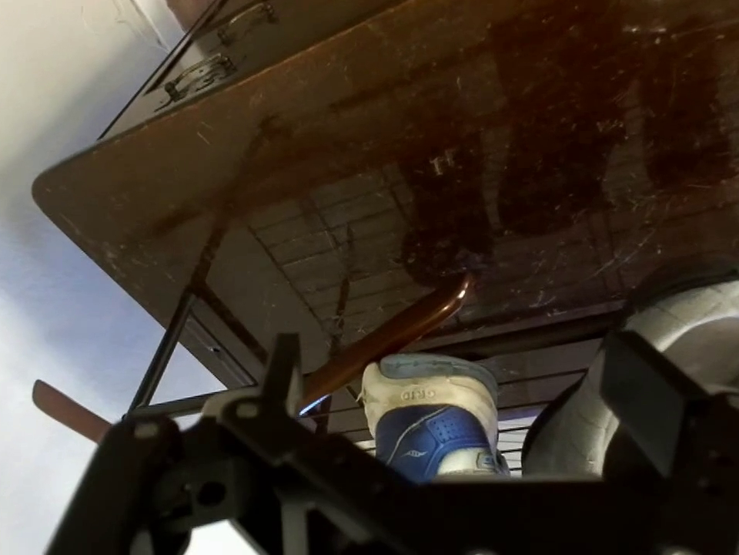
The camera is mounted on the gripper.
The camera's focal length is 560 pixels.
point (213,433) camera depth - 11 cm
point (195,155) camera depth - 46 cm
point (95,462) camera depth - 10 cm
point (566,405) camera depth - 37 cm
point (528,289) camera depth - 54 cm
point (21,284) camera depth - 75 cm
